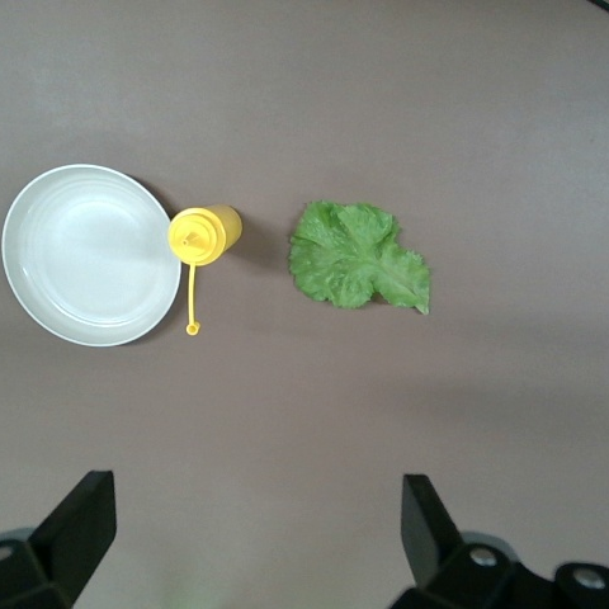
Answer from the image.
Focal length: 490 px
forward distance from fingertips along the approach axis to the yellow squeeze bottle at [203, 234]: 0.237 meters
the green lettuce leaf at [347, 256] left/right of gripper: right
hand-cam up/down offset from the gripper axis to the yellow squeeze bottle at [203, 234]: 0.090 meters up
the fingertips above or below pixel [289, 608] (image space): above
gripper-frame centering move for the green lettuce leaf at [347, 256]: 0.070 meters to the right, 0.070 meters up
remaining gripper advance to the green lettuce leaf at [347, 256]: 0.372 meters
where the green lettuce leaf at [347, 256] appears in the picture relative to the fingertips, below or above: above
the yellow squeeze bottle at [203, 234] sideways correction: 0.059 meters to the left
